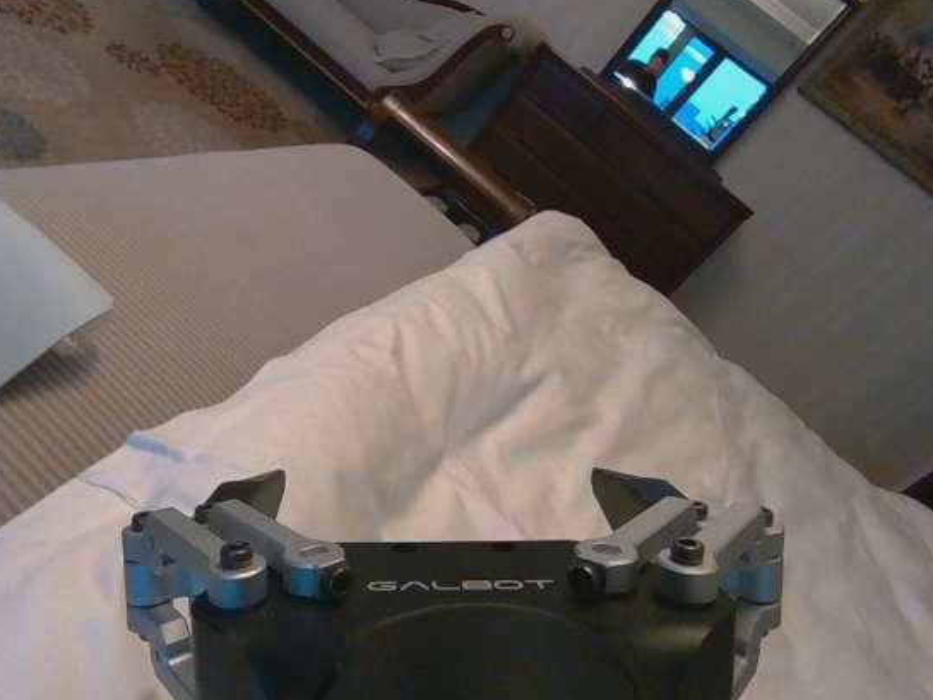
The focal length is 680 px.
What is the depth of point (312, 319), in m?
0.951
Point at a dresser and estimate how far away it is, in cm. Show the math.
Location: (581, 148)
Edge pixels: (508, 96), (718, 243)
Span in the image = √((718 - 508)² + (243 - 96)²) = 256 px
Actual span ≈ 109.2 cm
Distance = focal length · actual span / span in the image = 680 · 109.2 / 256 = 290.1 cm
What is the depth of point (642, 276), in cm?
295.8
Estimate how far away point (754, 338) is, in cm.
332.5
